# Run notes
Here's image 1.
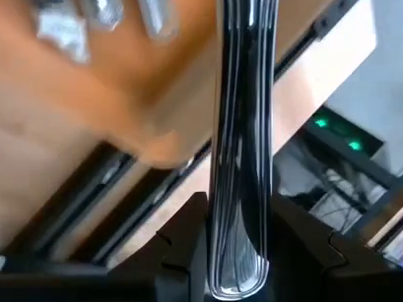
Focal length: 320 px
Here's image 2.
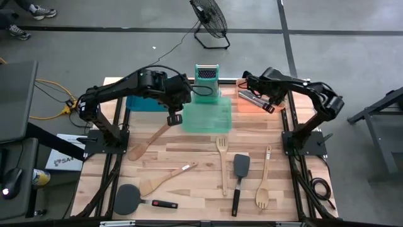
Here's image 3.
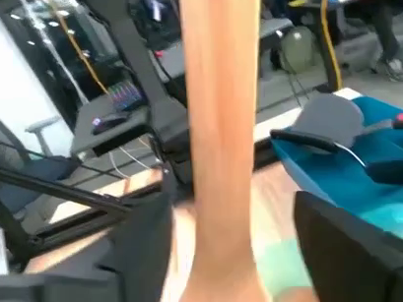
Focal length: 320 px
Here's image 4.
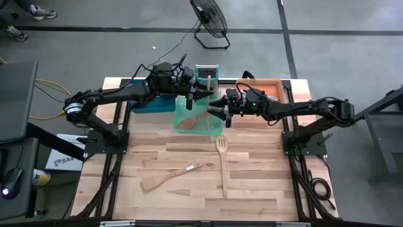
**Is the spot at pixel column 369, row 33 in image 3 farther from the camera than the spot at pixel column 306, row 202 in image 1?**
Yes.

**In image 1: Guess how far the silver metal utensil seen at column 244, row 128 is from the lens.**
Approximately 8.3 cm.

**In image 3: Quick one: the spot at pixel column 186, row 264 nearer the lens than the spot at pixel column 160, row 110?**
Yes.

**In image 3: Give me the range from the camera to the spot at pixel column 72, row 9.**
Approximately 317.7 cm.

